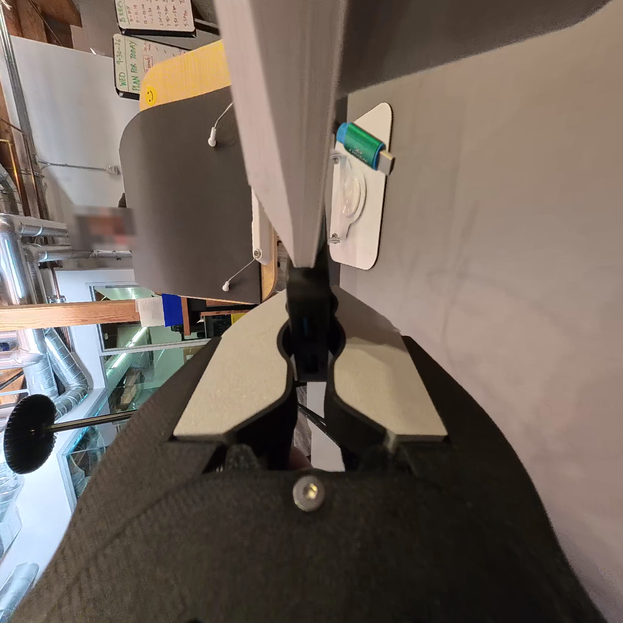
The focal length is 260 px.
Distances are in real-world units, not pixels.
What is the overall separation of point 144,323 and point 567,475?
1.798 meters

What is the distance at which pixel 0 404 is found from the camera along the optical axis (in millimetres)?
3230

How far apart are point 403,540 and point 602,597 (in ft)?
0.942

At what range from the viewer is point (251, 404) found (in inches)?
2.73

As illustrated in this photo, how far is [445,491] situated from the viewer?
0.162 feet

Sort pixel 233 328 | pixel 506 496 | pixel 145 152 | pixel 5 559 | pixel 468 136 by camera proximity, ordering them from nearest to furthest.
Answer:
1. pixel 506 496
2. pixel 233 328
3. pixel 468 136
4. pixel 145 152
5. pixel 5 559

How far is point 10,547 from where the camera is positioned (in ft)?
8.390

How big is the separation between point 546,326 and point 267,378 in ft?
0.762

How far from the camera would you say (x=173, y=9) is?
118.1 cm

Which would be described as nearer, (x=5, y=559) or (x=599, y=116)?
(x=599, y=116)

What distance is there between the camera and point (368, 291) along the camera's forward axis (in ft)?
1.418

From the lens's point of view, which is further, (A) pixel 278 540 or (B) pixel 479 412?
(B) pixel 479 412

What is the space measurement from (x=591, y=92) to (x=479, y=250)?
11.8cm

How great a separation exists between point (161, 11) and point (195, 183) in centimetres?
148.0

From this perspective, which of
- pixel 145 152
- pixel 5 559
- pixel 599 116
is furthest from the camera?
pixel 5 559

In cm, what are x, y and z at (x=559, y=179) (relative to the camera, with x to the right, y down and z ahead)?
(17.9, -9.5, 18.9)

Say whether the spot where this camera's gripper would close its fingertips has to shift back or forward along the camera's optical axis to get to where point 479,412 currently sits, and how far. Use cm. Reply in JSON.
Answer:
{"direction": "back", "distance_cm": 7.5}

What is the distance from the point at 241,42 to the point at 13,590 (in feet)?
14.631

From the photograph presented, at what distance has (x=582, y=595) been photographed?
4.1 cm

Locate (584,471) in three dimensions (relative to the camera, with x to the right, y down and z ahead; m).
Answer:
(0.196, 0.115, 0.188)

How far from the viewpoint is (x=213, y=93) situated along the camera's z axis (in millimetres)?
351

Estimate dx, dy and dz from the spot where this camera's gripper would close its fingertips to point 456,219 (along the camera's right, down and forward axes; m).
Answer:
(0.149, -0.084, 0.126)

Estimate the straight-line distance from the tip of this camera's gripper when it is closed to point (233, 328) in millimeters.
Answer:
57

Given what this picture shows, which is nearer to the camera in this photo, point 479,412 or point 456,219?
point 479,412

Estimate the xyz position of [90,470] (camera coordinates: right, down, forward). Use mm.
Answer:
(-3020, 2165, 3569)

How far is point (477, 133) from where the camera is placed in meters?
0.241

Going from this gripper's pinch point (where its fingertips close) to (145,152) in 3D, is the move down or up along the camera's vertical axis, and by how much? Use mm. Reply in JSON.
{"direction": "up", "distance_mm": 252}
